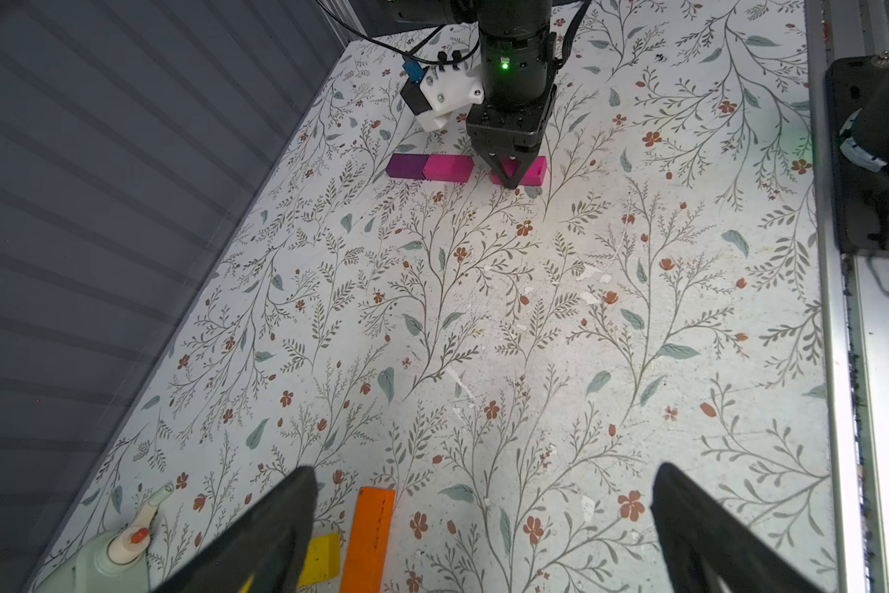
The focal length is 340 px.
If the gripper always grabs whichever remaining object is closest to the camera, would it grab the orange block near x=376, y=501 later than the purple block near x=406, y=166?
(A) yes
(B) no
B
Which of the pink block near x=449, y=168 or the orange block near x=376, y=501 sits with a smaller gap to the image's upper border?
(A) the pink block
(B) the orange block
A
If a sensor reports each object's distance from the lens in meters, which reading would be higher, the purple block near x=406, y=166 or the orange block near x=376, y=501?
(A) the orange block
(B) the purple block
B
